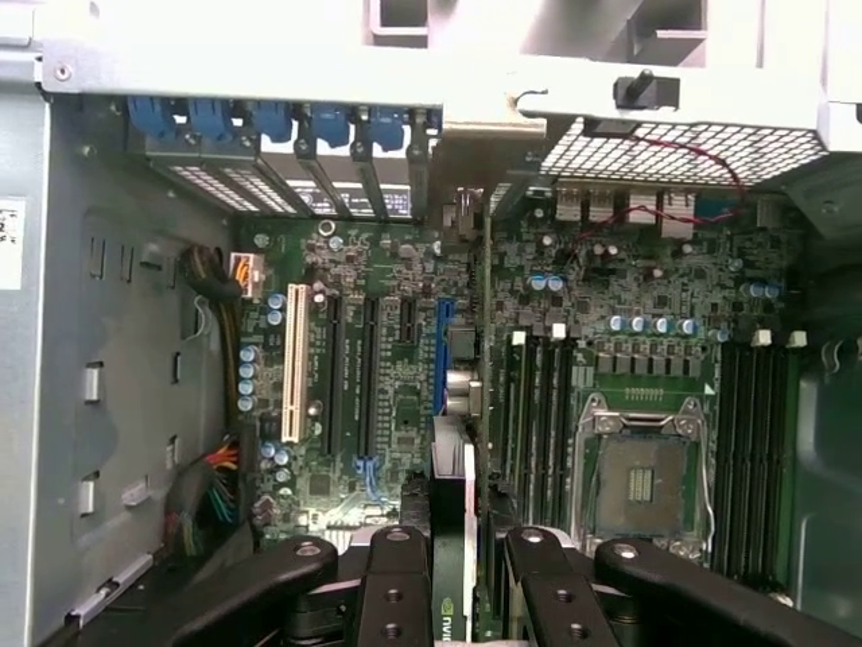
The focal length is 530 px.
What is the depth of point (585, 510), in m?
0.30
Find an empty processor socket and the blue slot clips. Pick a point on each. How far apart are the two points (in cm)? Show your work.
Empty processor socket: at (644, 472), depth ≈ 30.1 cm
Blue slot clips: at (318, 128), depth ≈ 18.0 cm
Offset across the image ≈ 21.9 cm
Depth offset = 30.1 - 18.0 = 12.1 cm
Distance = sqrt(offset across the image^2 + depth offset^2) = sqrt(21.9^2 + 12.1^2) = 25.0 cm
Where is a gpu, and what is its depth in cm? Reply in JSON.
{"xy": [450, 472], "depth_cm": 13.7}
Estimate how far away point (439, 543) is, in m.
0.13
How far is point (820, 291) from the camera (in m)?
0.29
